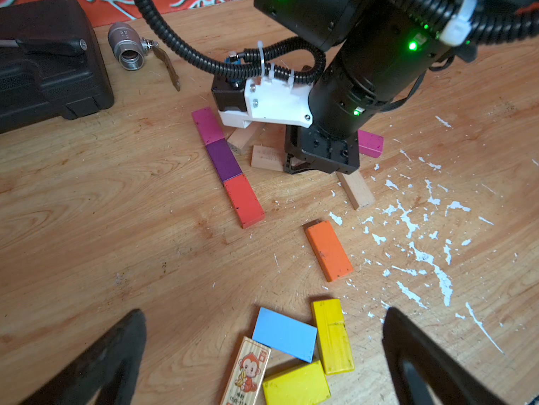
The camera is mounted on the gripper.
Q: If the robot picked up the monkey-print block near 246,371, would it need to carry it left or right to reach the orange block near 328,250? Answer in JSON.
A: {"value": "right"}
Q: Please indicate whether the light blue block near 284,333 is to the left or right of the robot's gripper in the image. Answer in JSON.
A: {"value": "right"}
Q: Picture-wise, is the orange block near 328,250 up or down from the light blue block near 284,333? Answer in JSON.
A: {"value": "up"}
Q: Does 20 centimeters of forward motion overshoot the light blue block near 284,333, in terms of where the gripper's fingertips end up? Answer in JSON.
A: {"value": true}
